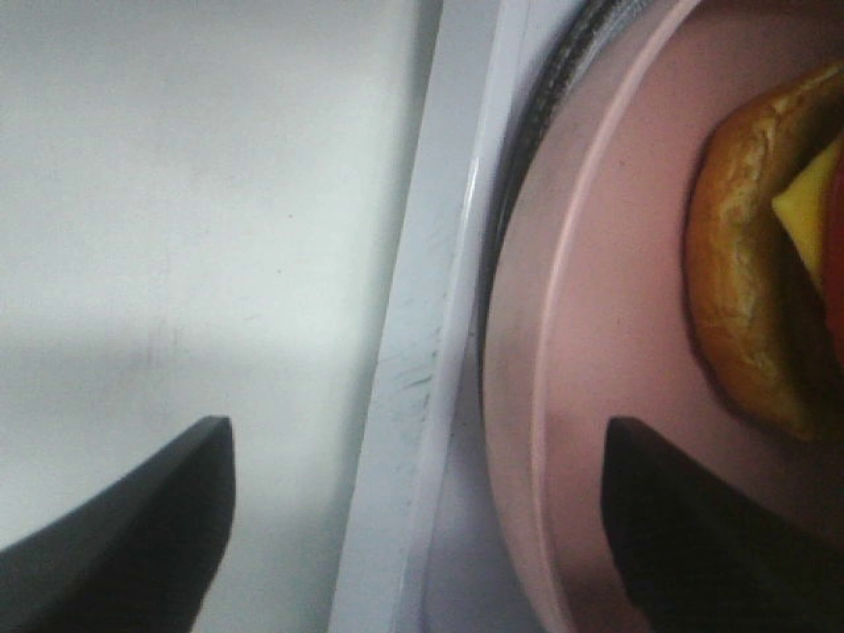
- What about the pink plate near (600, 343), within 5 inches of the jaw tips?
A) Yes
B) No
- A) Yes
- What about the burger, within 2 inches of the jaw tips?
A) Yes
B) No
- B) No
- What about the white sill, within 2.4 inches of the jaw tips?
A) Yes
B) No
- A) Yes
